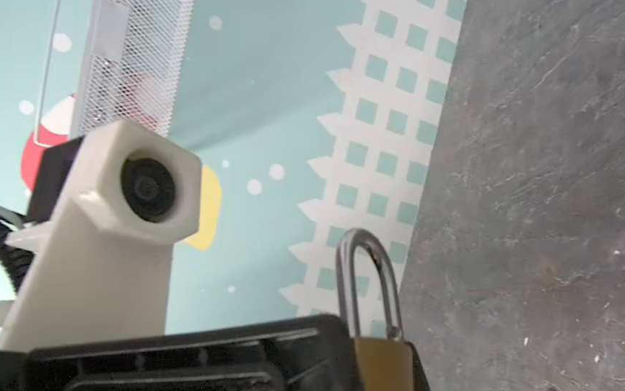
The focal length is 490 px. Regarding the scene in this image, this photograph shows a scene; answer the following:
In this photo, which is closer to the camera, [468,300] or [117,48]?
[468,300]

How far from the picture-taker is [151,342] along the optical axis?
105 millimetres

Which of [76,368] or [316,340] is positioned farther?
[76,368]

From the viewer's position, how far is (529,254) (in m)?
0.391

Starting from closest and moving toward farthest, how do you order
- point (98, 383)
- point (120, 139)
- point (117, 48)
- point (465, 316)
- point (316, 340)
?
point (316, 340), point (98, 383), point (120, 139), point (465, 316), point (117, 48)

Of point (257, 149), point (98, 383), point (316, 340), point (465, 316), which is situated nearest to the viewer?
point (316, 340)

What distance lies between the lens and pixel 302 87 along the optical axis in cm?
72.4

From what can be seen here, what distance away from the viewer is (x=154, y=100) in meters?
0.559

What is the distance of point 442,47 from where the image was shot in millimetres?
753

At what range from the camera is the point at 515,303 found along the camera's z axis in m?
0.394

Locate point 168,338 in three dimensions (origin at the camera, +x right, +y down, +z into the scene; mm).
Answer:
(-29, 28, 105)

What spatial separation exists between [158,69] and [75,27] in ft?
0.622

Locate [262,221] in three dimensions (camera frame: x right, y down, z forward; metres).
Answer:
(-0.065, 0.039, 0.719)

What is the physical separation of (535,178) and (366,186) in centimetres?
34.6

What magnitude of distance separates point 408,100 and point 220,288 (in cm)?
38.0

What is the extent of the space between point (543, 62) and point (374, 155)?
12.75 inches

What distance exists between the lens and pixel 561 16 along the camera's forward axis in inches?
17.17

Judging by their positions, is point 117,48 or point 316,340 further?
point 117,48

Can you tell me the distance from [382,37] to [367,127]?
0.124m

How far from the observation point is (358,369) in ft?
0.266

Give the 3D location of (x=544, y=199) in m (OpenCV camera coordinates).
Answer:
(0.200, 0.003, 0.391)

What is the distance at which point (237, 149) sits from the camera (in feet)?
2.339

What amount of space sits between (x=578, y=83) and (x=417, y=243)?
0.305 meters
